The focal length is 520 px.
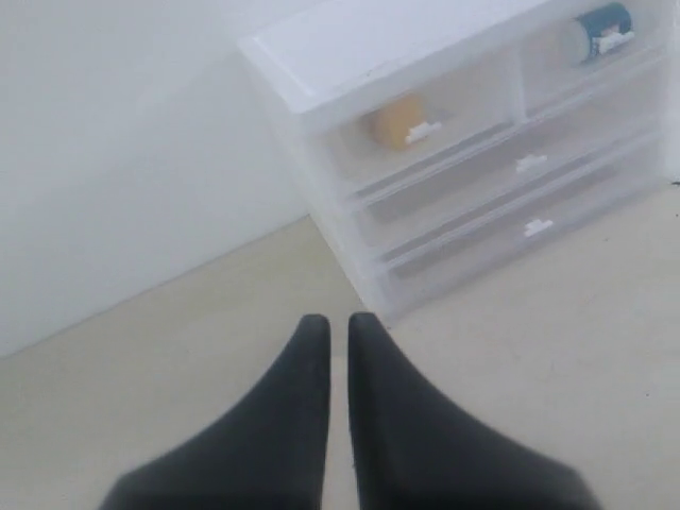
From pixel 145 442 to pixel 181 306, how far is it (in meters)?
0.18

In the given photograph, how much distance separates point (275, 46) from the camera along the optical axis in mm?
491

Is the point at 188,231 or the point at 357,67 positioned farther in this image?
the point at 188,231

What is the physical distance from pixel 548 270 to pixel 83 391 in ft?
1.66

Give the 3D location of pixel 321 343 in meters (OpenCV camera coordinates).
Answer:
(-0.003, 0.021, 0.099)

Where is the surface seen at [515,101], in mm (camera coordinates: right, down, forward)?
(148, -108, 438)

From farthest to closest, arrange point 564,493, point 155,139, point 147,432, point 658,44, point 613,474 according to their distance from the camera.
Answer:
point 155,139 → point 147,432 → point 658,44 → point 613,474 → point 564,493

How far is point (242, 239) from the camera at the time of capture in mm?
691

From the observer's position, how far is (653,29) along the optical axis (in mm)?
441

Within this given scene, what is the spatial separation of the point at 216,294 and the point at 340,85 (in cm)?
35.4

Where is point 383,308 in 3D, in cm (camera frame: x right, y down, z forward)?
(4.3, 7.3, 49.7)

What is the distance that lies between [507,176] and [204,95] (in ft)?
1.09

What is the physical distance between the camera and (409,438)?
0.216 ft

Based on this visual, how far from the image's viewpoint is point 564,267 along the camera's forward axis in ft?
1.63

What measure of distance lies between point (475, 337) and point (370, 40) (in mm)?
270

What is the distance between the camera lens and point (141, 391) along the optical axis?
1.810 feet

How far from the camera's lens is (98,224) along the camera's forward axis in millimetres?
619

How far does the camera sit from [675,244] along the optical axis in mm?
480

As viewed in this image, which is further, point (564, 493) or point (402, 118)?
point (402, 118)

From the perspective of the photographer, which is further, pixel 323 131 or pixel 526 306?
pixel 526 306

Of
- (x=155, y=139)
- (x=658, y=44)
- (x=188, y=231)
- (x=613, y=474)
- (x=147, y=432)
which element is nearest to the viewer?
(x=613, y=474)

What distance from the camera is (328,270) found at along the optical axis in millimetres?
603

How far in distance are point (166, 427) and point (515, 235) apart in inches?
15.10
